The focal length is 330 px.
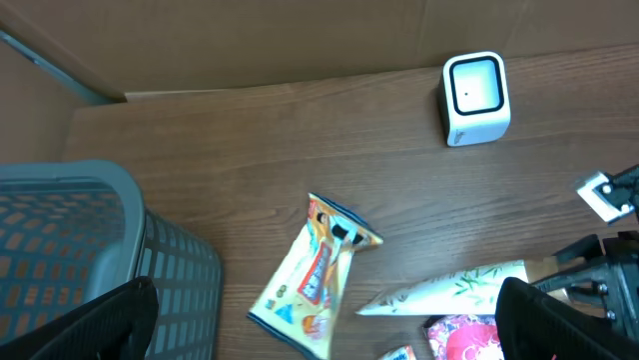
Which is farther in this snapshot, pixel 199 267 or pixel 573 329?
pixel 199 267

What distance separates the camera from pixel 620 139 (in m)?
0.50

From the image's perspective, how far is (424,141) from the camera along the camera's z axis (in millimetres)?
558

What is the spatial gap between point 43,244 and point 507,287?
1.926ft

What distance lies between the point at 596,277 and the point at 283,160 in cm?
46.0

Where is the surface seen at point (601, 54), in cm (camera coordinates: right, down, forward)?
(48.4, -21.7, 55.3)

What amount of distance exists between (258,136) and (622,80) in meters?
0.63

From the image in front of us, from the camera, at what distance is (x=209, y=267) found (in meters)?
0.47

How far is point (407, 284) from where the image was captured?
0.49m

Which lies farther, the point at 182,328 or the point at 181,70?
the point at 181,70

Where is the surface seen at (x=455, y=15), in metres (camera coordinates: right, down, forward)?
(0.209, -0.256, 0.498)

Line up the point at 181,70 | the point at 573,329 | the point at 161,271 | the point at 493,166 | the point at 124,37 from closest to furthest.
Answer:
1. the point at 573,329
2. the point at 161,271
3. the point at 493,166
4. the point at 124,37
5. the point at 181,70

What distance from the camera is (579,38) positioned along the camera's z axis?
53.9 cm

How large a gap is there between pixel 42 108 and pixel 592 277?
0.94 metres

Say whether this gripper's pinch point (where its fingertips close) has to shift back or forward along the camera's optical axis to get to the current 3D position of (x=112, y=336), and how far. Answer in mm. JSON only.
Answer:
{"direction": "back", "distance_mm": 18}

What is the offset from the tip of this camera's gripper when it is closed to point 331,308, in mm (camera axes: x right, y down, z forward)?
(17, 152, 376)

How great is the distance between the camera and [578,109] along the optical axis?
52.9cm

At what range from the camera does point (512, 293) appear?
8.3cm

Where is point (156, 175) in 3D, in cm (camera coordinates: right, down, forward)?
(-32.0, -1.0, 62.8)

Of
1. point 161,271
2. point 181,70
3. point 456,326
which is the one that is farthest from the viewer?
point 181,70

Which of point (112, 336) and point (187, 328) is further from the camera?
point (187, 328)

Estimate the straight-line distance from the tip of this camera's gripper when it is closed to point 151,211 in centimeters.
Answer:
31.5

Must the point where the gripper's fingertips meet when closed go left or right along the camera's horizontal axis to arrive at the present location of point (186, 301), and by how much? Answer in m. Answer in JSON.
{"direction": "left", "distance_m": 0.162}

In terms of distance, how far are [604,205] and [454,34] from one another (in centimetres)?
38.0

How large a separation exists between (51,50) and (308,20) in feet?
1.73

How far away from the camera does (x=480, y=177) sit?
521 millimetres

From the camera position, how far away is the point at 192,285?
0.41 metres
